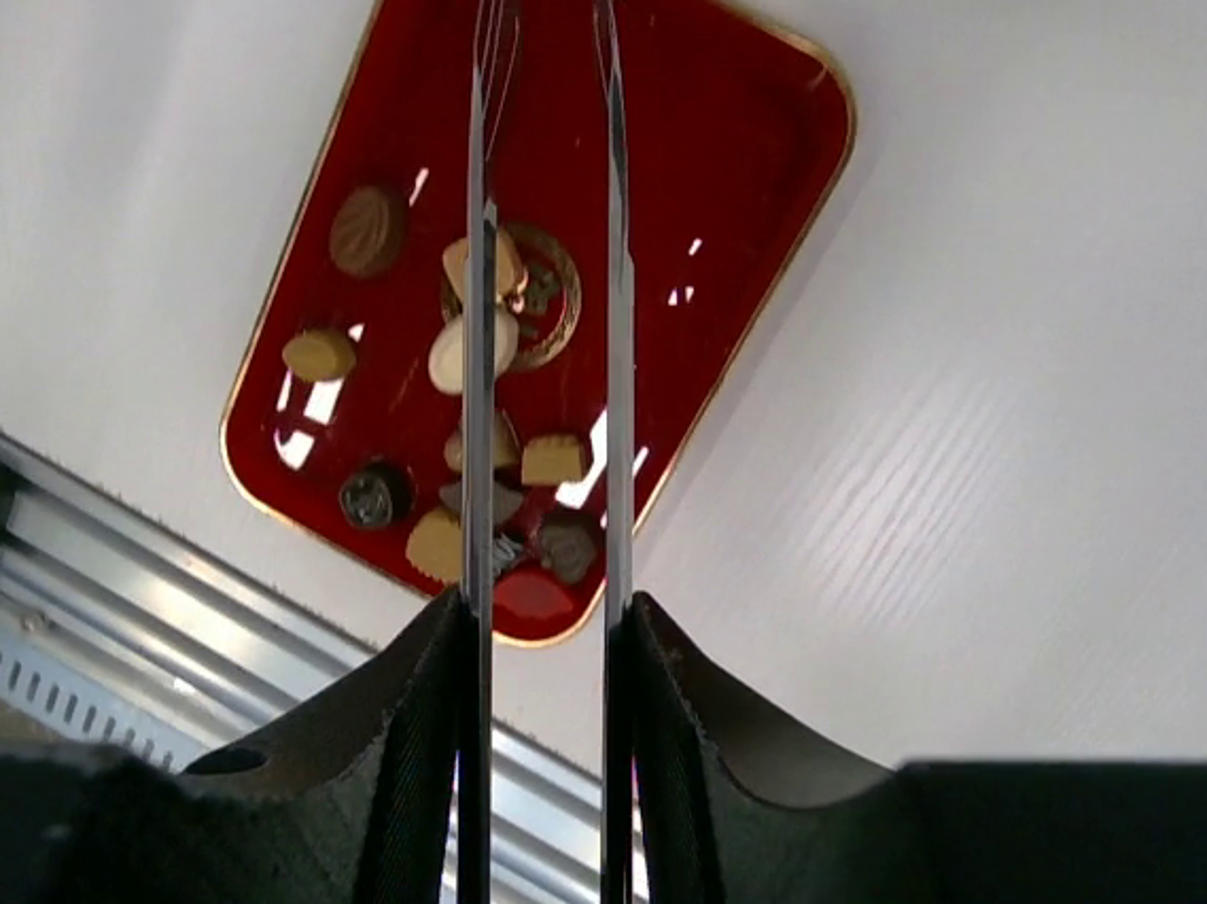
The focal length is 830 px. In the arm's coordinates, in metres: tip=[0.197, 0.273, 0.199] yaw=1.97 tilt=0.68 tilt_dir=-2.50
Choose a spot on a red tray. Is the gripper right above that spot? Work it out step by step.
Red tray: at (739, 107)
Where the gripper would land: (643, 457)
Offset right in the image ≈ 0.031 m
Offset up in the image ≈ 0.124 m
Image right, in the arm's axes = (cos(yaw), sin(yaw)) = (cos(1.97), sin(1.97)) = (-0.389, 0.921)
Image up, in the arm's axes = (-sin(yaw), cos(yaw)) = (-0.921, -0.389)
Move = offset right × image right + offset up × image up = 0.031 × (-0.389, 0.921) + 0.124 × (-0.921, -0.389) = (-0.126, -0.020) m
Target = tip + move = (0.197, 0.273) + (-0.126, -0.020) = (0.071, 0.253) m
Length of the move = √((-0.126)² + (-0.020)²) = 0.128 m
Lined up (within 0.02 m)? 0.128 ≥ 0.02, so no
